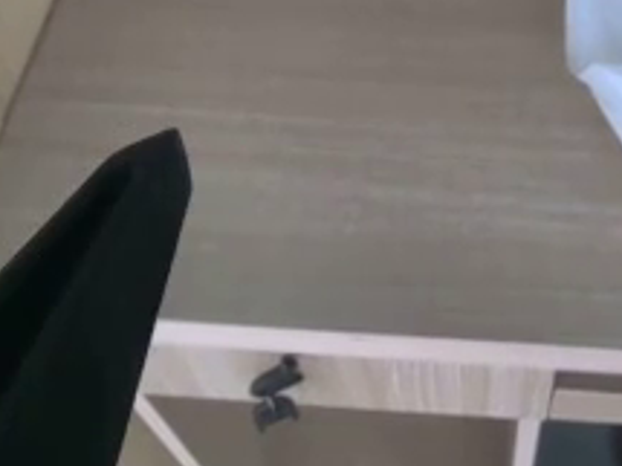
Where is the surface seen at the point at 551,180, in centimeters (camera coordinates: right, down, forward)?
(13.1, -2.8, 51.7)

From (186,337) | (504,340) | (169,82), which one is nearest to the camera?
(504,340)

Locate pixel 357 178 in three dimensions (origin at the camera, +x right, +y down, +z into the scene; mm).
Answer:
(26, -29, 533)

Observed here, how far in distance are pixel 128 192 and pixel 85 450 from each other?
0.03 metres

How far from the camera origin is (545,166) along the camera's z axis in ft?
1.71

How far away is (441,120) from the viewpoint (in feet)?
1.80

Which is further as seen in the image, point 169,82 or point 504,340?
point 169,82

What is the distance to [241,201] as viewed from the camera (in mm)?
534

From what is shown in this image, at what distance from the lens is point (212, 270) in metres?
0.51

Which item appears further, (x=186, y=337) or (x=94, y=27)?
(x=94, y=27)

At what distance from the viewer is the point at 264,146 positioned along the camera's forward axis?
551mm

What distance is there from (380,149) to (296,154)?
1.84 inches

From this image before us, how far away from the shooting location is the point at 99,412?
0.10m

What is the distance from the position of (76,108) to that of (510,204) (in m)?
0.26

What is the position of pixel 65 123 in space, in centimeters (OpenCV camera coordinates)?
(-13.8, -6.2, 57.6)

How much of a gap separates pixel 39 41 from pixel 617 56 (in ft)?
1.14

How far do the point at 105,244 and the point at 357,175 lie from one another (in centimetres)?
43.3

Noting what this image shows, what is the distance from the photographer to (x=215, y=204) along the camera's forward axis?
53.5 cm

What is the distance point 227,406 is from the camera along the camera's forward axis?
927 millimetres

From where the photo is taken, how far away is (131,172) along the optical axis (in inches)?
4.59

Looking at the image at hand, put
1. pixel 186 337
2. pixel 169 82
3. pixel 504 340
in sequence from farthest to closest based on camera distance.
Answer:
1. pixel 169 82
2. pixel 186 337
3. pixel 504 340
